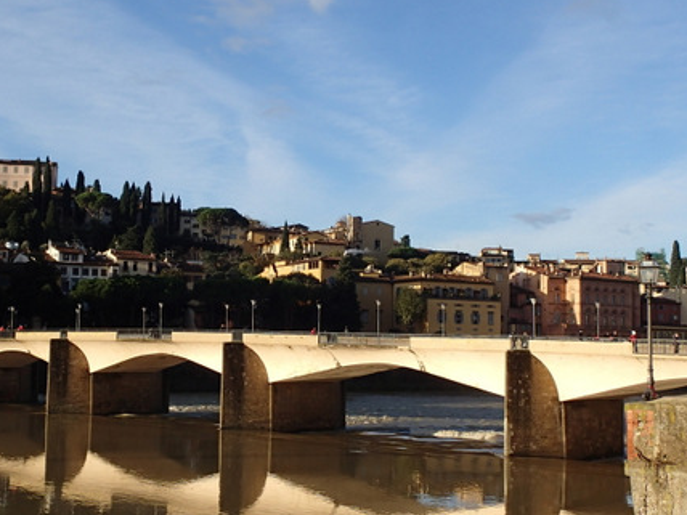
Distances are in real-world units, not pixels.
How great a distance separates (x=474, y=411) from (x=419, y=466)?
81.5 ft

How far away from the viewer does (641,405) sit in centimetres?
1158

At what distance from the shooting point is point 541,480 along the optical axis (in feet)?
100

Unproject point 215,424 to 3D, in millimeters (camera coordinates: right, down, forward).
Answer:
(-6915, 9043, 48877)

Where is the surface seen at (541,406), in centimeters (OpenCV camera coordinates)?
(717, 550, 3456)

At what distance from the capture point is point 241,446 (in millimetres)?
39138

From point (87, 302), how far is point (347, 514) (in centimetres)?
5620

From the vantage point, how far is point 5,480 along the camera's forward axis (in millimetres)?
29542

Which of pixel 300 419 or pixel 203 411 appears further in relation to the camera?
pixel 203 411

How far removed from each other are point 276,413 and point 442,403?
78.7 ft

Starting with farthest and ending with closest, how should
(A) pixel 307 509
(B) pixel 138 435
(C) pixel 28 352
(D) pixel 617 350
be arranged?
(C) pixel 28 352, (B) pixel 138 435, (D) pixel 617 350, (A) pixel 307 509

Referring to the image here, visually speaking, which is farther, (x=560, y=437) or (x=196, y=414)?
(x=196, y=414)

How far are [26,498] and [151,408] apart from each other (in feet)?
93.2

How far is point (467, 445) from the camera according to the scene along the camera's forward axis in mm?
41024

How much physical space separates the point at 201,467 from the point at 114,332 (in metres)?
17.6

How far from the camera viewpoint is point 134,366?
51.1m

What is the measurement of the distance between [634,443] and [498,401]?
188ft

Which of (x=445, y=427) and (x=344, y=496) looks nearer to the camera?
(x=344, y=496)

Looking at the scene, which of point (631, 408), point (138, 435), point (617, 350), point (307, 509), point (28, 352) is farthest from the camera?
point (28, 352)

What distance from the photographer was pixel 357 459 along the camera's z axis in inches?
1425

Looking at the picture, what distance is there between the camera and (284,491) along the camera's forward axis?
28931 mm

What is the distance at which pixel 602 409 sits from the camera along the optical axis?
3566 cm

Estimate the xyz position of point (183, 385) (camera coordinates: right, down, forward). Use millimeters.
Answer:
(-13565, 10931, 76466)
